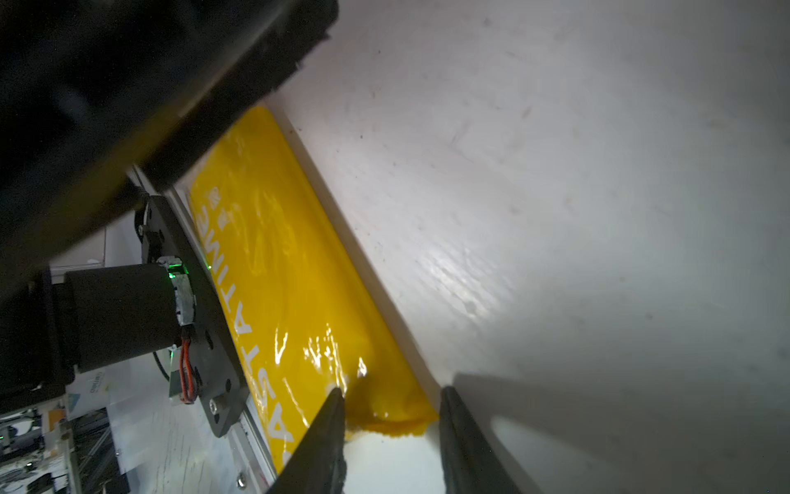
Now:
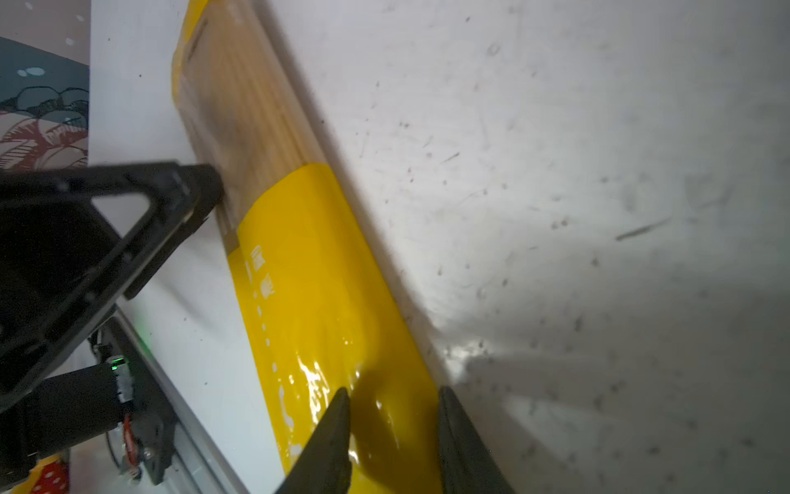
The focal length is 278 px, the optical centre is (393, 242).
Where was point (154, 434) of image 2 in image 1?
[224, 387]
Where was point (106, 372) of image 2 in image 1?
[162, 281]
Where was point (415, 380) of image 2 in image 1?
moved
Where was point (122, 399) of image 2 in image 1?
[181, 321]
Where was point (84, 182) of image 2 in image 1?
moved
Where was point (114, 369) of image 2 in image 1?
[171, 278]
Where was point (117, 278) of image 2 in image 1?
moved
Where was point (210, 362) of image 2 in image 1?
hidden
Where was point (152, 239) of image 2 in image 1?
moved
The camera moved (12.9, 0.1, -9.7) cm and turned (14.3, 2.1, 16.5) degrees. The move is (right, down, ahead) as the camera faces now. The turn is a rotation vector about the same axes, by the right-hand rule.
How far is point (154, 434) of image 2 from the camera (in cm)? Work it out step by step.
In image 1: (224, 387)
Lens distortion: small, but non-square pixels can throw off triangulation
Depth by eye ≈ 24.7 cm
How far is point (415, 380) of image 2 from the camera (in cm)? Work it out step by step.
In image 1: it moved, so can't triangulate
Depth by eye ≈ 9.8 cm
